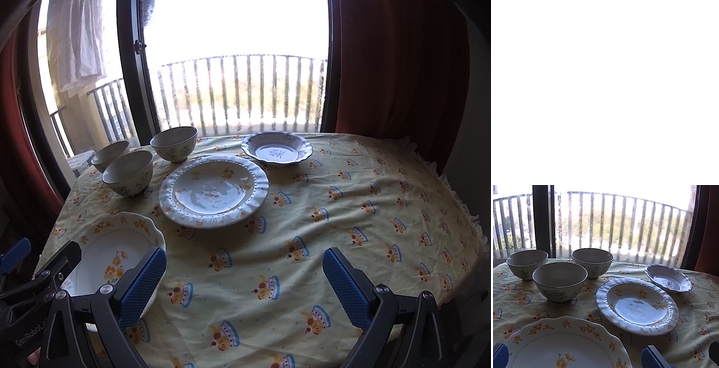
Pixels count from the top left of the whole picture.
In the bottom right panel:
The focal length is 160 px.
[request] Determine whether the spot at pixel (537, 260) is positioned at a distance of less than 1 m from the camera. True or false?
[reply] True
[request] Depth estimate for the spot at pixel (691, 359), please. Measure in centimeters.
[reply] About 26.9 cm.
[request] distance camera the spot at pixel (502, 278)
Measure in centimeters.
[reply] Approximately 42.1 cm.
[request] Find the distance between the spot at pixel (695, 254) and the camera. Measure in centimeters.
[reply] 78.0 cm or so.
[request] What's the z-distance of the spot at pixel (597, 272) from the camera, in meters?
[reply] Estimated at 0.446 m.
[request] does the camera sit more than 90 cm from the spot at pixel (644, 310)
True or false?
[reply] False
